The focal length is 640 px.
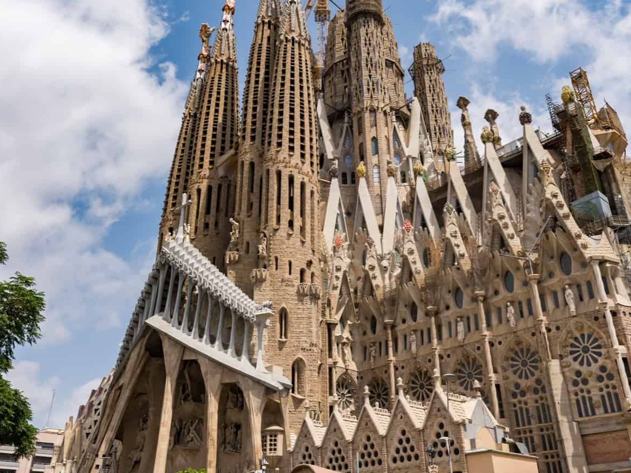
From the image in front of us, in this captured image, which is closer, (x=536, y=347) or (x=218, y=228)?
(x=536, y=347)

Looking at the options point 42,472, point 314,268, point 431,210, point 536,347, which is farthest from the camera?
point 42,472

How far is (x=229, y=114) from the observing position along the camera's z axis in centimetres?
5005

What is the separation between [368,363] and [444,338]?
17.6ft

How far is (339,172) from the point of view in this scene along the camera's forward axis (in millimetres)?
53615

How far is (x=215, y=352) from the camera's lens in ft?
114

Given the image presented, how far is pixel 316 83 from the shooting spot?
63300 millimetres

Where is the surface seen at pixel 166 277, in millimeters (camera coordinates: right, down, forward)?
(-8931, 2431, 38590)

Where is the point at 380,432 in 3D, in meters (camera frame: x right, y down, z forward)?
(2.92, 8.70, 28.81)

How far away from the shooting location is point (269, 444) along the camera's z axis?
109 feet

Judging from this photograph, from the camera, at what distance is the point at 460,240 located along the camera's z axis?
36979 mm

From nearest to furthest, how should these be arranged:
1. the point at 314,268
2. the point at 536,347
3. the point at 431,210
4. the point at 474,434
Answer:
the point at 474,434, the point at 536,347, the point at 314,268, the point at 431,210

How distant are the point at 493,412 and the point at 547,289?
6.51 metres

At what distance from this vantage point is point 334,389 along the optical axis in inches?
1427

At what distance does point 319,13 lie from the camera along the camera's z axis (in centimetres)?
7108

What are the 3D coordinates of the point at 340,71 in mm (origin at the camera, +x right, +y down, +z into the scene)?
(2454, -16059, 60912)

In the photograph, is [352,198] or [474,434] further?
[352,198]

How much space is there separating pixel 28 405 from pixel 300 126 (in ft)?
80.2

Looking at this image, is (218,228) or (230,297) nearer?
(230,297)

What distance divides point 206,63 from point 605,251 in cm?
4022

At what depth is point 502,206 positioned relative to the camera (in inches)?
1379

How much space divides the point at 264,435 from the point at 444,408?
11.1 meters

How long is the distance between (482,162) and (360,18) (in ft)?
64.4
